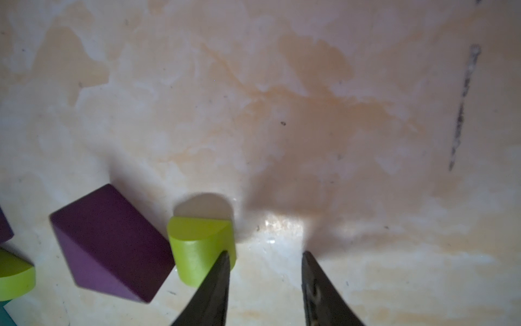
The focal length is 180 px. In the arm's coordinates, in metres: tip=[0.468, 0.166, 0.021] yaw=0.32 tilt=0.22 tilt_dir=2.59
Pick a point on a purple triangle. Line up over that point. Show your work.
Purple triangle: at (116, 251)
Spot straight below the gripper: (264, 254)
Gap right in the image ~ -0.067 m
Gap up in the image ~ 0.012 m
Image right, in the arm's axes = (cos(yaw), sin(yaw)) = (cos(0.32), sin(0.32)) = (0.949, 0.315)
Image up, in the arm's axes = (-sin(yaw), cos(yaw)) = (-0.315, 0.949)
Move = gap right * image right + gap up * image up = -0.067 * (0.949, 0.315) + 0.012 * (-0.315, 0.949) = (-0.067, -0.010) m
Target = tip + move = (0.468, 0.166) + (-0.067, -0.010) = (0.401, 0.156) m
Distance to move = sqrt((-0.067)**2 + (-0.010)**2) = 0.068 m
Already lined up (within 0.02 m)? 0.068 >= 0.02, so no
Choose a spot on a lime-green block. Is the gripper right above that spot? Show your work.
Lime-green block: at (199, 238)
Spot straight below the gripper: (264, 254)
Gap right in the image ~ -0.028 m
Gap up in the image ~ 0.019 m
Image right, in the arm's axes = (cos(yaw), sin(yaw)) = (cos(0.32), sin(0.32)) = (0.949, 0.315)
Image up, in the arm's axes = (-sin(yaw), cos(yaw)) = (-0.315, 0.949)
Move = gap right * image right + gap up * image up = -0.028 * (0.949, 0.315) + 0.019 * (-0.315, 0.949) = (-0.033, 0.009) m
Target = tip + move = (0.468, 0.166) + (-0.033, 0.009) = (0.435, 0.175) m
Distance to move = sqrt((-0.033)**2 + 0.009**2) = 0.034 m
Lined up (within 0.02 m)? 0.034 >= 0.02, so no
